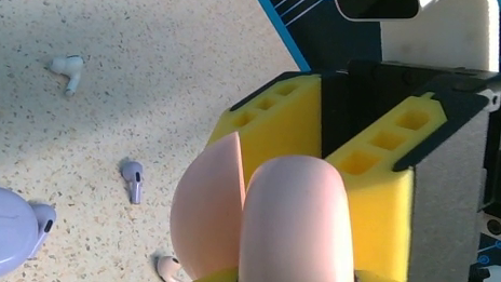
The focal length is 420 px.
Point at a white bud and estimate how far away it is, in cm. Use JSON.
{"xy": [69, 74], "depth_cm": 31.3}
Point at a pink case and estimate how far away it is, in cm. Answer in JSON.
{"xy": [293, 260], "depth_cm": 6.6}
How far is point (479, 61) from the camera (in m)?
0.160
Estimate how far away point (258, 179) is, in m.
0.078
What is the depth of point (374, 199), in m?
0.104
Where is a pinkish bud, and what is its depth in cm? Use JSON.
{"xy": [168, 267], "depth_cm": 30.5}
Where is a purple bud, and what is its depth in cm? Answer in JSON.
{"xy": [133, 182], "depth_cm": 31.3}
